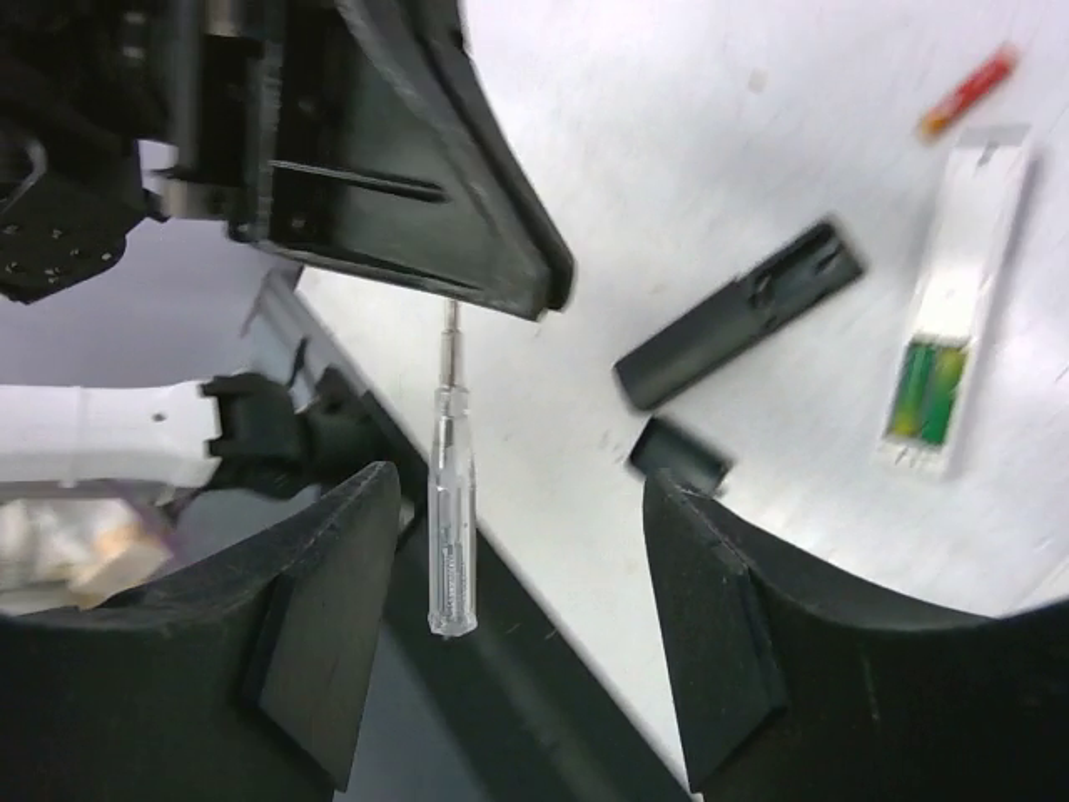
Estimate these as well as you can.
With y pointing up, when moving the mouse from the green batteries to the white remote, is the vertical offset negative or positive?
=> positive
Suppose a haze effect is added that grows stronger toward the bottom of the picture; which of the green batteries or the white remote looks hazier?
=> the green batteries
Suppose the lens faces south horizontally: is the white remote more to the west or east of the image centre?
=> west
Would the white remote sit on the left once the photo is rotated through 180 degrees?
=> yes
